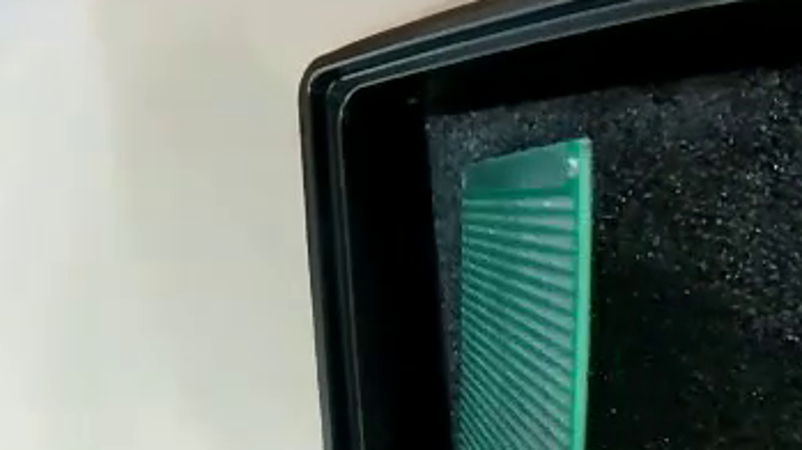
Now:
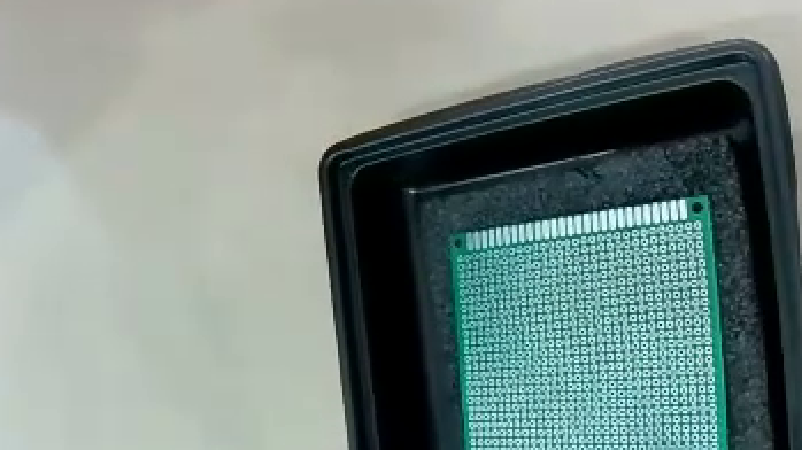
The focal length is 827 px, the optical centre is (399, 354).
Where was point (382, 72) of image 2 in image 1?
out of view
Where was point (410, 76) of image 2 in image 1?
out of view
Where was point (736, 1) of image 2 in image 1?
out of view
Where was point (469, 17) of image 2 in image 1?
out of view
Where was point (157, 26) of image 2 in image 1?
out of view
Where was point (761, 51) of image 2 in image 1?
out of view
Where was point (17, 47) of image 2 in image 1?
out of view
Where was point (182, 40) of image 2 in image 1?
out of view
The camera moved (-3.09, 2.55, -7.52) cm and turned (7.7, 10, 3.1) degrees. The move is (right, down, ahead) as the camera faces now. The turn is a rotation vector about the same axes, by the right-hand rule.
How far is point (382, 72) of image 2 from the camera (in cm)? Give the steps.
Same point in image 1: out of view, so can't triangulate
Depth by eye ~ 27.5 cm
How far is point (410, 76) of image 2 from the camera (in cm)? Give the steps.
Same point in image 1: out of view, so can't triangulate
Depth by eye ~ 26.9 cm
